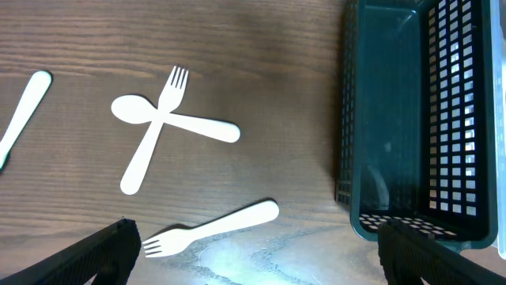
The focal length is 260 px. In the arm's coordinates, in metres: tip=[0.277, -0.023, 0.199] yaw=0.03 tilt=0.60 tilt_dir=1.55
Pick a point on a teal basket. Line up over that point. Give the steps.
Teal basket: pixel (417, 170)
Where the gripper would land: (247, 198)
Offset right in the image: about 0.206 m
Offset up in the image: about 0.034 m
Image right, in the arm's axes = (cos(yaw), sin(yaw)) = (cos(0.03), sin(0.03)) = (1.000, 0.030)
Image up, in the arm's axes = (-sin(yaw), cos(yaw)) = (-0.030, 1.000)
Move = offset right * image right + offset up * image up = 0.206 * (1.000, 0.030) + 0.034 * (-0.030, 1.000) = (0.205, 0.040) m
Goal = tip + move = (0.277, -0.023) + (0.205, 0.040) = (0.482, 0.017) m
Length of the move = sqrt(0.205^2 + 0.040^2) = 0.209 m
Lined up before the move (within 0.02 m)? 0.209 >= 0.02, so no
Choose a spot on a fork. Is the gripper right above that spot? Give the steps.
Fork: pixel (169, 242)
Where the gripper would land: (247, 198)
Offset right in the image: about -0.088 m
Offset up in the image: about -0.051 m
Image right, in the arm's axes = (cos(yaw), sin(yaw)) = (cos(0.03), sin(0.03)) = (1.000, 0.030)
Image up, in the arm's axes = (-sin(yaw), cos(yaw)) = (-0.030, 1.000)
Move = offset right * image right + offset up * image up = -0.088 * (1.000, 0.030) + (-0.051) * (-0.030, 1.000) = (-0.086, -0.054) m
Goal = tip + move = (0.277, -0.023) + (-0.086, -0.054) = (0.191, -0.077) m
Length of the move = sqrt((-0.086)^2 + (-0.054)^2) = 0.102 m
Lined up (within 0.02 m)? 0.102 >= 0.02, so no
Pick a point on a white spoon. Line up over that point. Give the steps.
White spoon: pixel (37, 86)
Where the gripper would land: (247, 198)
Offset right in the image: about -0.258 m
Offset up in the image: about 0.131 m
Image right, in the arm's axes = (cos(yaw), sin(yaw)) = (cos(0.03), sin(0.03)) = (1.000, 0.030)
Image up, in the arm's axes = (-sin(yaw), cos(yaw)) = (-0.030, 1.000)
Move = offset right * image right + offset up * image up = -0.258 * (1.000, 0.030) + 0.131 * (-0.030, 1.000) = (-0.262, 0.123) m
Goal = tip + move = (0.277, -0.023) + (-0.262, 0.123) = (0.015, 0.100) m
Length of the move = sqrt((-0.262)^2 + 0.123^2) = 0.289 m
Lined up before the move (within 0.02 m)? 0.289 >= 0.02, so no
